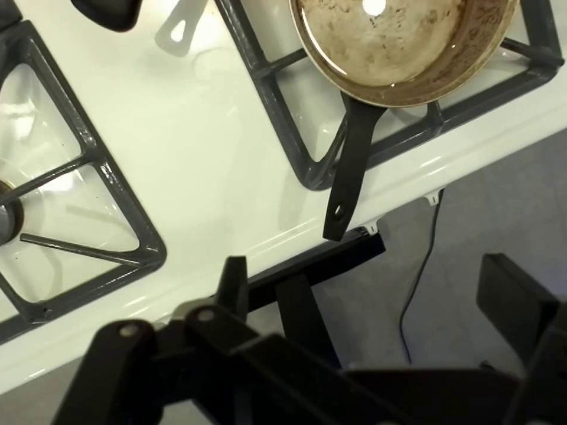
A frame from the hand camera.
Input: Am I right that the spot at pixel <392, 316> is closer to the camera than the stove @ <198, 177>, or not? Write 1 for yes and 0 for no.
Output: 0
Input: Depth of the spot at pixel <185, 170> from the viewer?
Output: ~39.1 centimeters
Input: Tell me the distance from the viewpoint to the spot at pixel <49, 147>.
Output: ~38.4 centimeters
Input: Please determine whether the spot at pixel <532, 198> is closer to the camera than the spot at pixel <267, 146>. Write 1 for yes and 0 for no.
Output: 0
